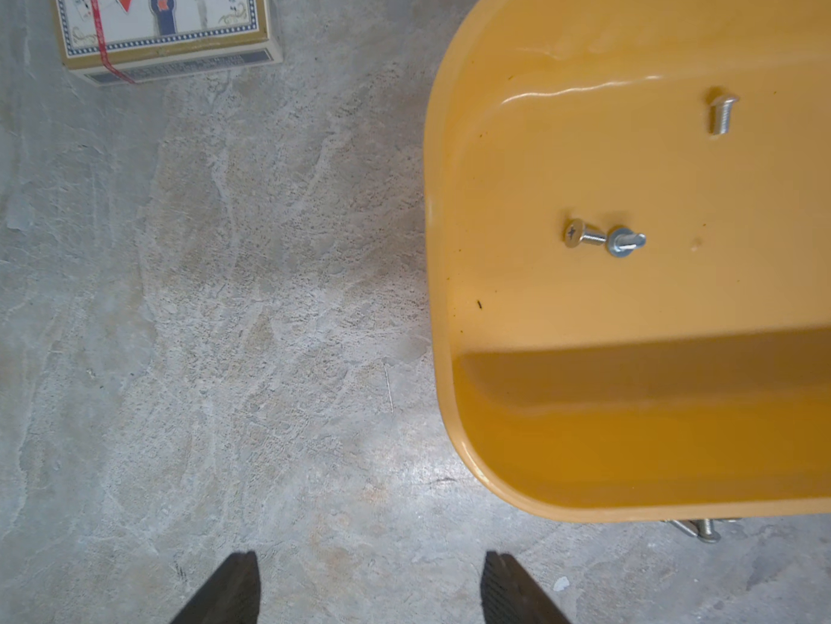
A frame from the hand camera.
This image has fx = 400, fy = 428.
(1) how far r the fingers from the storage box at 185,17
1: 198 cm
2: 19 cm
3: 42 cm
4: 91 cm
Solution: 2
(2) Given the gripper's current pointing direction, how far ahead of the fingertips is the screw at 727,100?
1: 7 cm
2: 19 cm
3: 12 cm
Solution: 3
(3) What left-right and up-down translation of the end effector aligns it with the screw at 727,100, leaving depth alone?
1: 14 cm to the left, 9 cm down
2: 14 cm to the right, 9 cm down
3: 14 cm to the left, 9 cm up
4: 14 cm to the right, 9 cm up
Solution: 4
